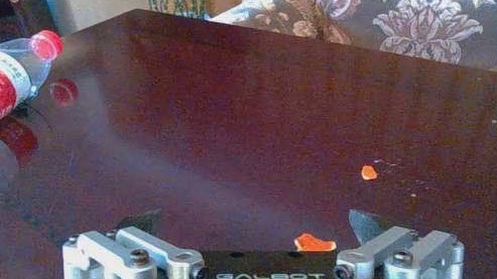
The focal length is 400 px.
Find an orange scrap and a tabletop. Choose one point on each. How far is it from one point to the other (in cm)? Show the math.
Orange scrap: pixel (315, 242), depth ≈ 23.9 cm
Tabletop: pixel (222, 114), depth ≈ 37.1 cm
Gap in the image plane ≈ 10.2 cm
Depth gap = 37.1 − 23.9 = 13.2 cm
Total distance = √(gap in the image plane² + depth gap²) = √(10.2² + 13.2²) = 16.7 cm
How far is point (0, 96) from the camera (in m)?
0.357
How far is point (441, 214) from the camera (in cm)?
25.1
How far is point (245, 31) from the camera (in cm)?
54.3
